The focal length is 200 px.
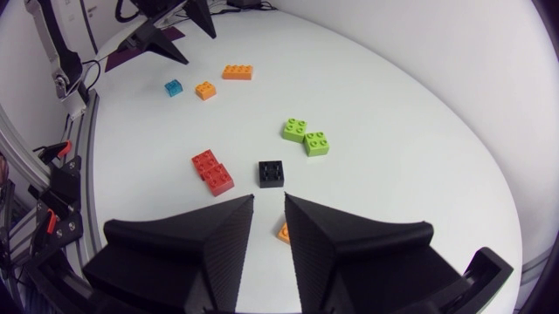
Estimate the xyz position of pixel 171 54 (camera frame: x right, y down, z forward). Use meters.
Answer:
(-0.148, -0.136, 0.244)

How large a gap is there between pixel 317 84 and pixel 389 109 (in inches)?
6.86

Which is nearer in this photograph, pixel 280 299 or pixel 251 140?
pixel 280 299

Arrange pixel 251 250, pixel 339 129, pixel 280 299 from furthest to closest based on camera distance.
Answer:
1. pixel 339 129
2. pixel 251 250
3. pixel 280 299

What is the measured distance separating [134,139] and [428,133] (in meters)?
0.609

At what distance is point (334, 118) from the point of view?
0.355m

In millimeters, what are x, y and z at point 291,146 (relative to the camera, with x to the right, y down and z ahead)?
(30, 0, 309)

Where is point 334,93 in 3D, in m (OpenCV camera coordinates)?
(0.135, -0.115, 0.404)

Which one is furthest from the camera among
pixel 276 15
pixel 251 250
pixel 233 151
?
pixel 276 15

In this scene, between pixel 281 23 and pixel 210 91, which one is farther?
pixel 281 23

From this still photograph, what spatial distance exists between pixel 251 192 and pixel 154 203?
143 millimetres

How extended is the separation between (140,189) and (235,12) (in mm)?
968

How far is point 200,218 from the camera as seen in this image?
6.9 cm

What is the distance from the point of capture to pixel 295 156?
0.978 feet

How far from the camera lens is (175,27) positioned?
2.410ft

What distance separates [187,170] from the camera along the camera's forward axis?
276mm

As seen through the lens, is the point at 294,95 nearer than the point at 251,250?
No

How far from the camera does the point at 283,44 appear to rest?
22.21 inches

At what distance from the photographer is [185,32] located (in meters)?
0.666

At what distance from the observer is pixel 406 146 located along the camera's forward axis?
320 mm

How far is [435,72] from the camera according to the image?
43.7 centimetres

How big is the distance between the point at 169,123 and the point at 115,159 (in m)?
0.126

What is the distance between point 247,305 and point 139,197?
21.1 cm
